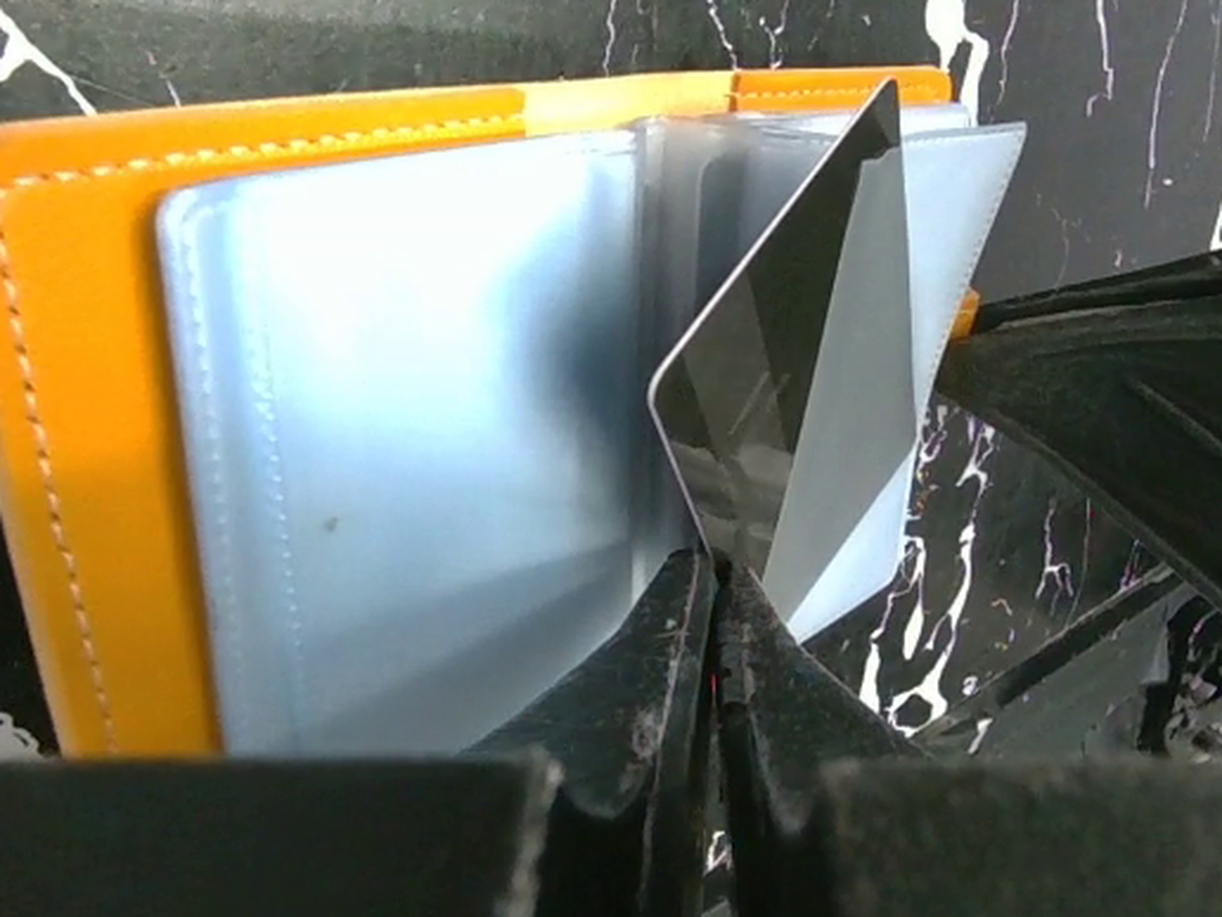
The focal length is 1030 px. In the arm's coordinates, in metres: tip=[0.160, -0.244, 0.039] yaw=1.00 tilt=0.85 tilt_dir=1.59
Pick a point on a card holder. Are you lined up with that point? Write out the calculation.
Card holder: pixel (432, 304)
Spot straight below the gripper: (600, 509)
Gap right in the image: about -0.037 m
Gap up in the image: about 0.048 m
Image right, in the arm's axes = (cos(yaw), sin(yaw)) = (cos(1.00), sin(1.00)) = (0.540, 0.841)
Image up, in the arm's axes = (-sin(yaw), cos(yaw)) = (-0.841, 0.540)
Move = gap right * image right + gap up * image up = -0.037 * (0.540, 0.841) + 0.048 * (-0.841, 0.540) = (-0.060, -0.005) m
New position = tip + move = (0.160, -0.244) + (-0.060, -0.005) = (0.100, -0.249) m
Length of the move = sqrt((-0.060)^2 + (-0.005)^2) = 0.060 m
Lined up (within 0.02 m)? 0.060 >= 0.02, so no
